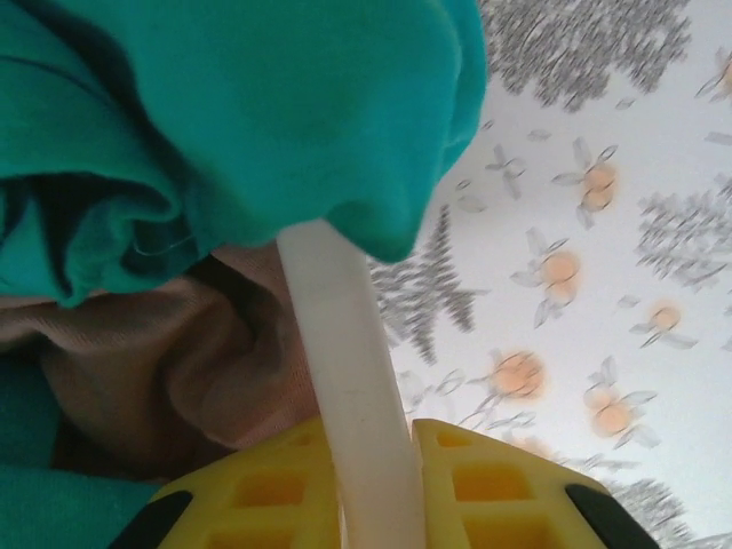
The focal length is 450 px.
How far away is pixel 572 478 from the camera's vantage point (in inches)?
2.56

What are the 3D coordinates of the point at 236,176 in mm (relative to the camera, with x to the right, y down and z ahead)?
(-20, -15, 66)

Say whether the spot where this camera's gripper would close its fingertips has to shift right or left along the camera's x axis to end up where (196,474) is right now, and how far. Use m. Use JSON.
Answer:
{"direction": "left", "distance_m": 0.029}

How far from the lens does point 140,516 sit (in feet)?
0.190

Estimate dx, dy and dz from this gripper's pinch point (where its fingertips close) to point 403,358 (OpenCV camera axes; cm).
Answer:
(1.1, -0.1, 8.3)

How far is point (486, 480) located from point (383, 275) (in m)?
0.112

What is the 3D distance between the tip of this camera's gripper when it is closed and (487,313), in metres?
0.092

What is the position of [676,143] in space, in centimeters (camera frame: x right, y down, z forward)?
(11.4, -4.9, 16.3)

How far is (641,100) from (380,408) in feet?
0.534

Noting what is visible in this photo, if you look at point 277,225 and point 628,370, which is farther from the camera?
point 628,370

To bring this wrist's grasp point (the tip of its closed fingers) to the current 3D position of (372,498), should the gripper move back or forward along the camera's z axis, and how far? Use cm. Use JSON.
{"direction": "back", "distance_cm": 2.8}

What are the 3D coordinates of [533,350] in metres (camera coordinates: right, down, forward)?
(0.063, 0.029, 0.171)

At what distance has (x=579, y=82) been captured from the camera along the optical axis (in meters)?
0.167

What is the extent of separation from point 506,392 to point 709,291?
8.4 cm

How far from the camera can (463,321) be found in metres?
0.174

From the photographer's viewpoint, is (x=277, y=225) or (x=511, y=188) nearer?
(x=277, y=225)

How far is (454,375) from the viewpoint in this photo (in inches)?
6.88

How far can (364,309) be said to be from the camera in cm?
7.1

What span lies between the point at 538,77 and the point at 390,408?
0.496 ft

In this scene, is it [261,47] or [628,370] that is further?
[628,370]

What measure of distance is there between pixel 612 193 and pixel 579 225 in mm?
17

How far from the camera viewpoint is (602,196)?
0.167 meters

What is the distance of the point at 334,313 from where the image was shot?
2.77 inches

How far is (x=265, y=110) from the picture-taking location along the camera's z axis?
6.2 cm

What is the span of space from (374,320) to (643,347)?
0.463ft
